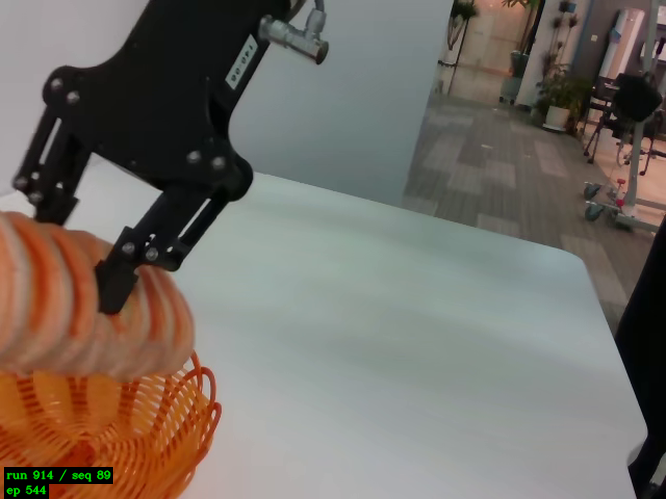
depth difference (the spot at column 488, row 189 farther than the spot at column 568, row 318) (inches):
109.6
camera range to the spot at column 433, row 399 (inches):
18.2
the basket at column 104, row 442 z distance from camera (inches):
14.2
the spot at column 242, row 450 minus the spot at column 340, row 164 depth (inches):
-23.4
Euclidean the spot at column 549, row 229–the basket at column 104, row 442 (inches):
114.2
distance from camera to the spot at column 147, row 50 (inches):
9.0
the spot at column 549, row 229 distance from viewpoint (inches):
118.2
